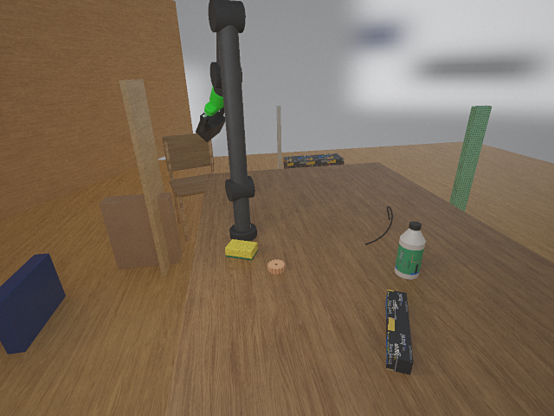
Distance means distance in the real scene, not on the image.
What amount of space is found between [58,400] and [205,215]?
3.569ft

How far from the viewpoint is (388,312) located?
0.68 meters

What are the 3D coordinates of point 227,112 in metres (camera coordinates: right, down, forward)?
(-0.147, -0.283, 0.887)

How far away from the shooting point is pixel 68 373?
4.837ft

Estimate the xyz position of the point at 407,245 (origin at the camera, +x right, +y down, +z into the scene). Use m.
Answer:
(0.351, 0.101, 0.808)

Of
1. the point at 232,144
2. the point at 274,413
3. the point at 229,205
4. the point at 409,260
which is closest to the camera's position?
the point at 274,413

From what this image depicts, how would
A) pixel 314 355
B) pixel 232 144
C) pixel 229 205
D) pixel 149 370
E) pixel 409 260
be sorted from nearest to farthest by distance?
pixel 314 355 < pixel 409 260 < pixel 232 144 < pixel 229 205 < pixel 149 370

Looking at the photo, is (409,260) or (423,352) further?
(409,260)

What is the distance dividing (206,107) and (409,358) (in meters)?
0.92

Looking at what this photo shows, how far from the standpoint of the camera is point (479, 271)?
867 mm

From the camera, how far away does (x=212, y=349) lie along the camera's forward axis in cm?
64.2

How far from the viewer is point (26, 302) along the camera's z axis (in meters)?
1.63

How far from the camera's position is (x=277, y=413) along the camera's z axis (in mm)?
518

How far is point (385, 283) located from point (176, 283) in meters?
1.65

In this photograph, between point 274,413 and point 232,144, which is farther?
point 232,144

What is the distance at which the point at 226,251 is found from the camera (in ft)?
3.14

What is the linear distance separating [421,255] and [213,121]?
85.3 cm

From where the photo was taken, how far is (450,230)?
43.06 inches

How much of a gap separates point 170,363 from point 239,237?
927 mm

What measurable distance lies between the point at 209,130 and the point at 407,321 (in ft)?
3.02

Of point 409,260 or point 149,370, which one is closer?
point 409,260

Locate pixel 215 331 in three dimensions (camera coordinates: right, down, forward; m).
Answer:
(-0.140, 0.283, 0.687)

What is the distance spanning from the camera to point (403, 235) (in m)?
0.82
